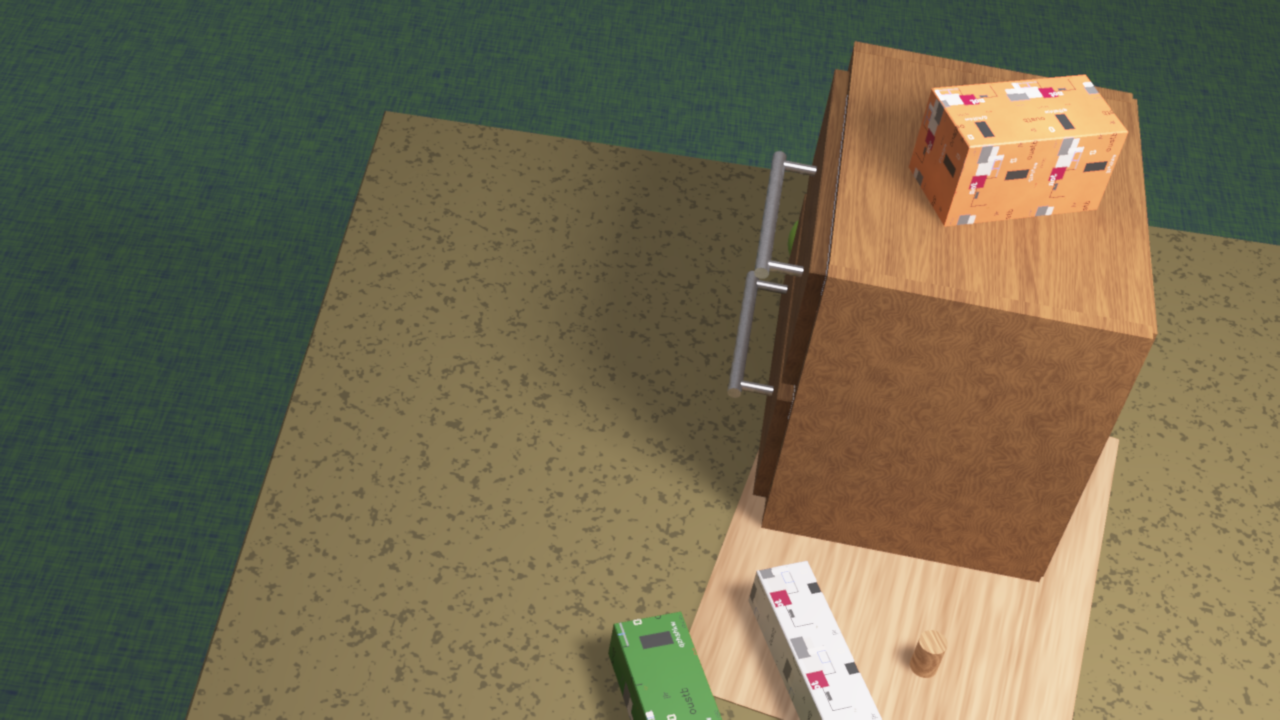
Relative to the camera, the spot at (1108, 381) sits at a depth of 3.9 ft.
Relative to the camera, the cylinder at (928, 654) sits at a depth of 4.1 ft.
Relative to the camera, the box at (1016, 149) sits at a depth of 3.9 ft.
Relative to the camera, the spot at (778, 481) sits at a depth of 4.3 ft.
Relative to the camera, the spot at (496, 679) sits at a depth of 4.1 ft.
